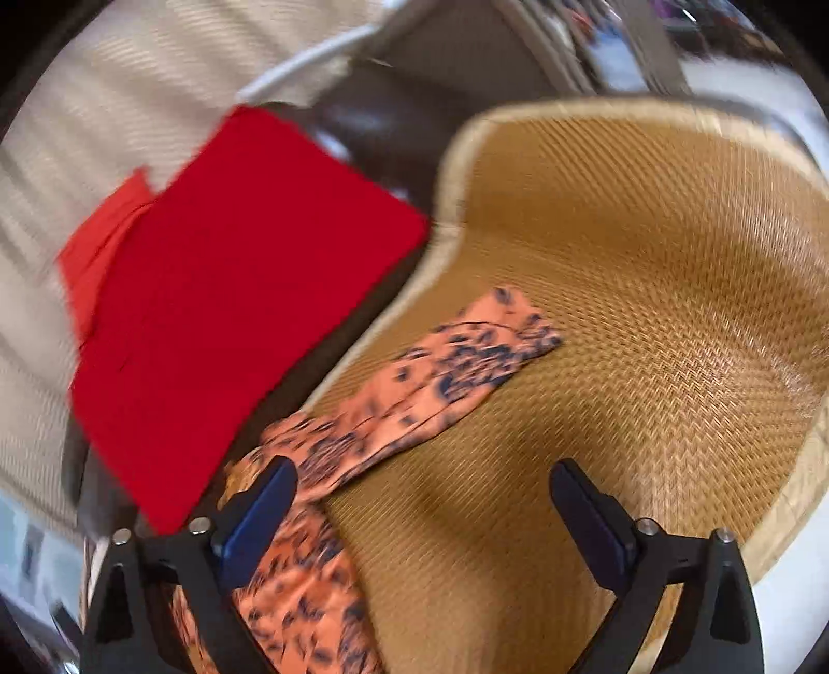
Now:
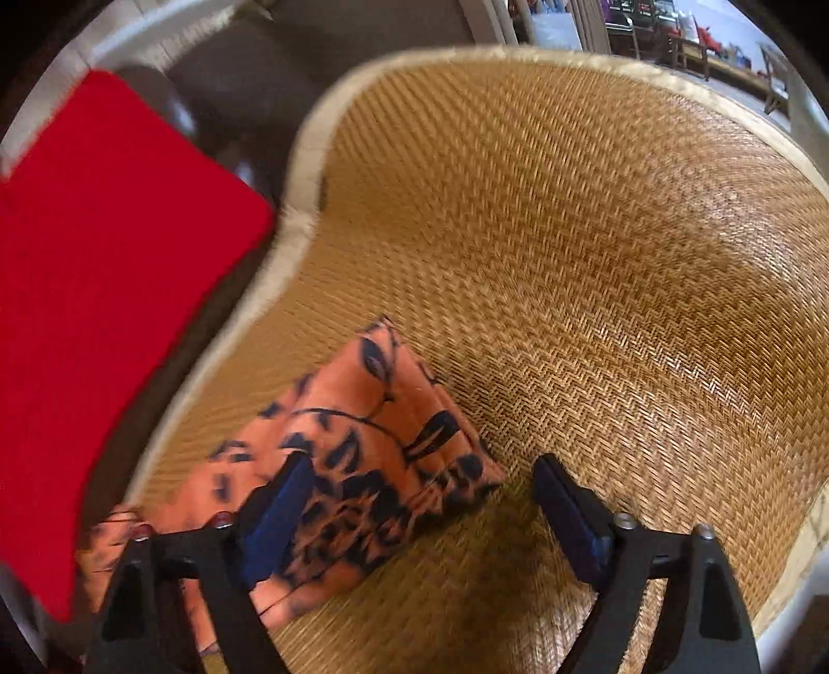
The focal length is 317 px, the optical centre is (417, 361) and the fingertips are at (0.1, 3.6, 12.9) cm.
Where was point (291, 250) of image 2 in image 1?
[443, 250]
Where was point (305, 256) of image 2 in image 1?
[454, 253]
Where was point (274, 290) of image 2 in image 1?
[432, 275]
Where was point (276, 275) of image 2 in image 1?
[433, 265]
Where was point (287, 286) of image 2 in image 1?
[442, 272]
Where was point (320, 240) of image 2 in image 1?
[465, 243]
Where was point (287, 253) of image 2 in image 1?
[440, 252]
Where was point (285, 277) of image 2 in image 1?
[440, 267]
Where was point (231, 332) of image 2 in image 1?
[399, 303]
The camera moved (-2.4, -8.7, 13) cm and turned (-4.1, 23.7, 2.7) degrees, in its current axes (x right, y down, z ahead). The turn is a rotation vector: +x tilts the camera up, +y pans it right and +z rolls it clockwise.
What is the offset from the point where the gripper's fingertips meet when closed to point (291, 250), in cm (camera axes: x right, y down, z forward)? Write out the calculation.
Match in image 1: (443, 250)
Lens distortion: too large to triangulate
Depth by eye ≈ 30.2 cm
Right of the camera ≈ -13.3 cm
Down from the camera ≈ -11.7 cm
Offset = (right, down, depth) − fingertips = (-13.3, -11.7, 30.2) − (0.1, 3.6, 12.9) = (-13.4, -15.3, 17.3) cm
Is that point where the fingertips would close? no
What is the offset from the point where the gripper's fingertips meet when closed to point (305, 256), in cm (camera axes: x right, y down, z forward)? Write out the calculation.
Match in image 1: (454, 253)
Lens distortion: small
Without the rotation = (454, 253) rotated by (4.1, -23.7, -2.7) degrees = (313, 223)
Shift in y = 223 − 256 = -33 px
Pixels from centre = 223 − 361 = -138 px
Depth = (focal length × move down − pixels from centre × move ahead) / shift = (317 × (-8.7) − (-138) × 13) / (-33) = (-2757.9 − (-1794)) / (-33) = -963.9 / (-33) = 29.2 cm
Right of the camera ≈ -11.2 cm
Down from the camera ≈ -10.5 cm
Offset = (right, down, depth) − fingertips = (-11.2, -10.5, 29.2) − (0.1, 3.6, 12.9) = (-11.3, -14.1, 16.3) cm
Is that point where the fingertips would close? no
